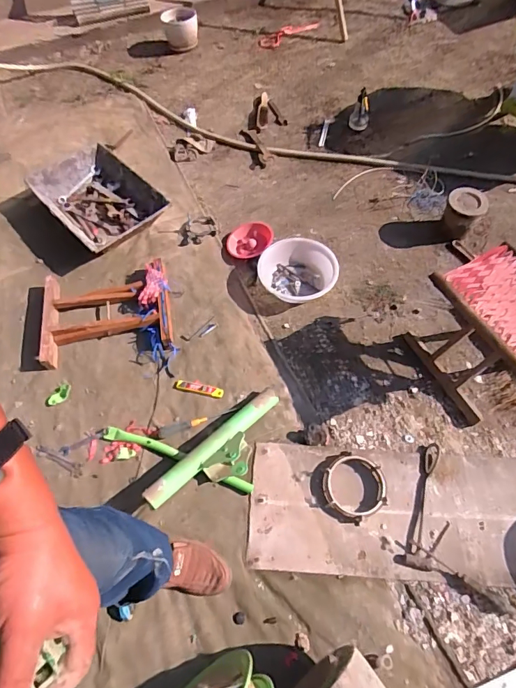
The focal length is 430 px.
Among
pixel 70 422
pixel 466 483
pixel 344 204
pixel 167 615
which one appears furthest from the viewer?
pixel 344 204

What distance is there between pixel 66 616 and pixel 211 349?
980mm

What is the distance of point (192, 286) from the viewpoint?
139.5 cm

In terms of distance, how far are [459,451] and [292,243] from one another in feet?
2.60

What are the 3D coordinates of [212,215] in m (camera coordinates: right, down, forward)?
(-0.165, -0.466, 1.545)

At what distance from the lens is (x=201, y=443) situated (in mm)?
1102

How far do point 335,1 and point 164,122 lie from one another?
0.95 m

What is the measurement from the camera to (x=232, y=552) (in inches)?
39.59

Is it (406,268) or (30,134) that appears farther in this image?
(30,134)

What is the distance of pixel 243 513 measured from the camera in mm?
1045

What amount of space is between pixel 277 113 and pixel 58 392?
4.399 feet

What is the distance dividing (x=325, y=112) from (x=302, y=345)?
1.03m

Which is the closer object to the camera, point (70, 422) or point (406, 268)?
point (70, 422)

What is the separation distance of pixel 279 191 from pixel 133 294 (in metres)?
0.66

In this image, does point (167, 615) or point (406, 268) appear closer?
point (167, 615)

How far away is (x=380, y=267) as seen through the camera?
54.87 inches

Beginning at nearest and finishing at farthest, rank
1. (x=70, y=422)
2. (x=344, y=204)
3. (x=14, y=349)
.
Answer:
(x=70, y=422) → (x=14, y=349) → (x=344, y=204)

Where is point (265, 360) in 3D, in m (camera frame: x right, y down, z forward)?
(0.022, 0.048, 1.256)

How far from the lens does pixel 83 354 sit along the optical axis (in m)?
1.31

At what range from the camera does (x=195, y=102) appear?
1.82 m

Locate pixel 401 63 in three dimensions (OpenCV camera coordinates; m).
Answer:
(0.598, -1.165, 1.770)

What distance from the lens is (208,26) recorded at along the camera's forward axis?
203.3 cm

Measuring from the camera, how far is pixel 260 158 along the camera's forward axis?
1.62m
